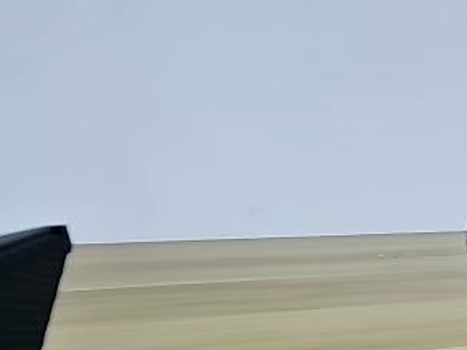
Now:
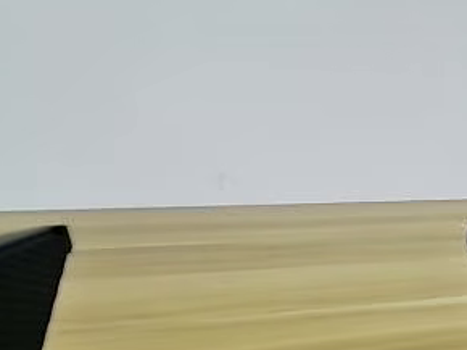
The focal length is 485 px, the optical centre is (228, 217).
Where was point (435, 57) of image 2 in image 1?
out of view
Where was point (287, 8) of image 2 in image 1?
[326, 64]
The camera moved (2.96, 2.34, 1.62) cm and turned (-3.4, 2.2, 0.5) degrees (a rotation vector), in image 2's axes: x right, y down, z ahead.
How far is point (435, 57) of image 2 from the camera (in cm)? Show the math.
Same point in image 1: out of view, so can't triangulate
Depth by eye ≈ 69.9 cm
